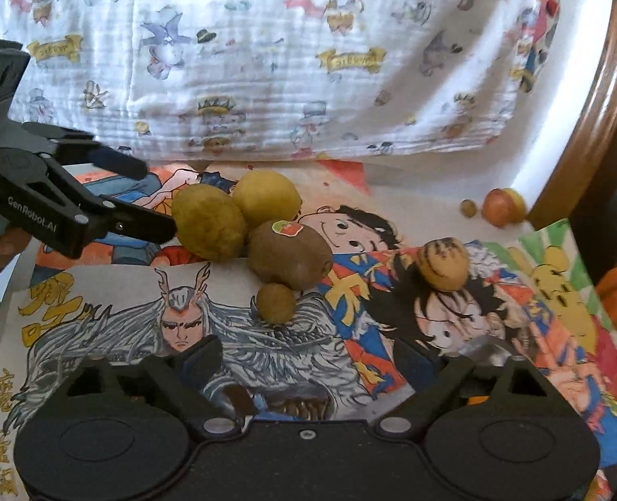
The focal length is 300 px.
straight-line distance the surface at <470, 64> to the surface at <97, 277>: 461 mm
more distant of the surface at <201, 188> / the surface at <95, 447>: the surface at <201, 188>
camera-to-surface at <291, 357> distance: 187 mm
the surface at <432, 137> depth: 354 mm
